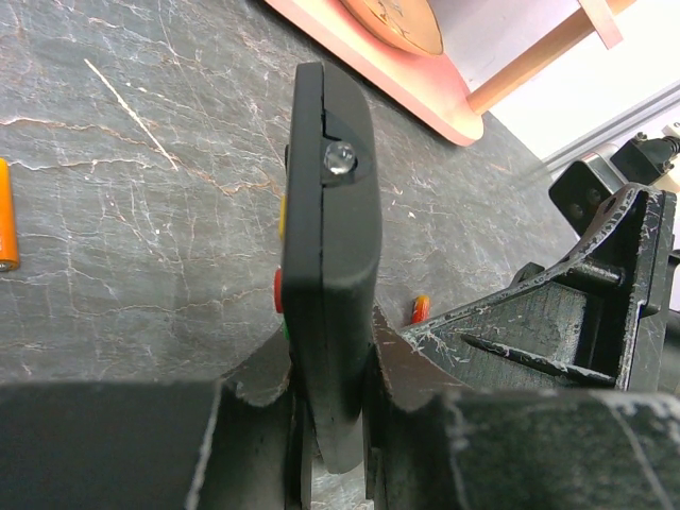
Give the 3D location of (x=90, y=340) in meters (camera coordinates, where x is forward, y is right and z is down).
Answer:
(0.157, -0.097, 0.032)

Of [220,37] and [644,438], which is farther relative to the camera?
[220,37]

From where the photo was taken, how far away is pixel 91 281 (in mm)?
166

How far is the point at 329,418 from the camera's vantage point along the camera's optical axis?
9.4cm

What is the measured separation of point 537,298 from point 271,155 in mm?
188

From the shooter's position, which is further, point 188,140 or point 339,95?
point 188,140

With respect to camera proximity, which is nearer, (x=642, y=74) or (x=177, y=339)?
(x=177, y=339)

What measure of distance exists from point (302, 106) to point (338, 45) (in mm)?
337

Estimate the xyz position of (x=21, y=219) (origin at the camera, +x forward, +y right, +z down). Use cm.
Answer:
(15.8, -12.5, -1.4)

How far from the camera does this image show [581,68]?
2.221 ft

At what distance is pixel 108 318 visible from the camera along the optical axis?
0.539 ft

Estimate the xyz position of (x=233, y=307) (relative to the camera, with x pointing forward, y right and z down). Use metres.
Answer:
(0.205, -0.056, 0.025)

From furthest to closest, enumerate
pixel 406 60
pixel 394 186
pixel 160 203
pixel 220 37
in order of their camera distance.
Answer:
1. pixel 406 60
2. pixel 394 186
3. pixel 220 37
4. pixel 160 203

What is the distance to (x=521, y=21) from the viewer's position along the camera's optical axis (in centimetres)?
61.5

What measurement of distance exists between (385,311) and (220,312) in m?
0.12

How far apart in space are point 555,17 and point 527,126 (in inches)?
8.04

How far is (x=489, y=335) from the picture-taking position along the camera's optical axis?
0.15m

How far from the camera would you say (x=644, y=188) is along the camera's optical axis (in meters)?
0.15

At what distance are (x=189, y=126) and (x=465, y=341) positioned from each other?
18.9cm

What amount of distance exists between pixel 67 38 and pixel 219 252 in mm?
130

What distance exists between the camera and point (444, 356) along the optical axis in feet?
0.48

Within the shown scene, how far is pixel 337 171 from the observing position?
0.06 metres

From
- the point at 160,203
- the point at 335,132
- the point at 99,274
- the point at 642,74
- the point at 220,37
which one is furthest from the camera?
the point at 642,74
